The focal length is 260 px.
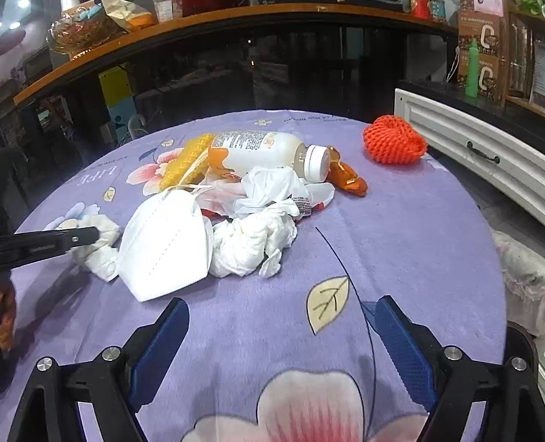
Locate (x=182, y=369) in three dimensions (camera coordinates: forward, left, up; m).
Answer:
(0.151, 0.062, -0.100)

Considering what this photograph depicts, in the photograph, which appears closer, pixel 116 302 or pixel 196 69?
pixel 116 302

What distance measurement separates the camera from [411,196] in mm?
265

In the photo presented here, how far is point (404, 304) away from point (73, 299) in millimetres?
306

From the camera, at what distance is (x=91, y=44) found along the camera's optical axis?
0.525m

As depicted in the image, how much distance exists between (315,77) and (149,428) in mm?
1696

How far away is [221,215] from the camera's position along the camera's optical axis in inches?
10.84

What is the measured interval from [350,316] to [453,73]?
111.9 cm

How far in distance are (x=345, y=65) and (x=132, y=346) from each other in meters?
1.683

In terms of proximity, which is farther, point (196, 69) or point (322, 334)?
point (196, 69)

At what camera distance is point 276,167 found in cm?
26.9

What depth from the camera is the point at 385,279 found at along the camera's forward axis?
18.8 cm

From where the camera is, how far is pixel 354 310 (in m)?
0.172

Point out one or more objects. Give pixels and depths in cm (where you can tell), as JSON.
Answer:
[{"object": "crumpled orange wrapper", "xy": [349, 178], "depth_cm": 27.6}, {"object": "white drawers", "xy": [503, 174], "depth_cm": 46.0}, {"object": "orange foam net", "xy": [392, 144]}, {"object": "purple flowered cloth", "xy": [409, 230], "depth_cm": 22.6}]

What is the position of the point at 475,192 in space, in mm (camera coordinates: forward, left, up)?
(683, -672, 102)

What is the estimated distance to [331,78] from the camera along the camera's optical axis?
142.2 centimetres

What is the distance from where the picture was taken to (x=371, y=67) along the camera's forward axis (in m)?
1.254

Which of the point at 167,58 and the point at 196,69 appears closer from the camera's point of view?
the point at 167,58
